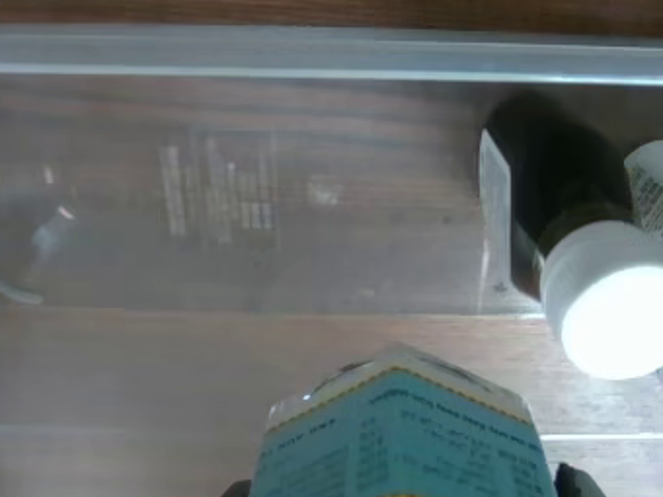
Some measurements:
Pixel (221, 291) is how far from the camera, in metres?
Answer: approximately 0.268 meters
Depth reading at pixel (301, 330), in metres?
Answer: approximately 0.275 meters
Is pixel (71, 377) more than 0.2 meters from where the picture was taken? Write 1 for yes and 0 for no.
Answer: 1
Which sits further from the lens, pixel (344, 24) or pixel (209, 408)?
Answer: pixel (209, 408)
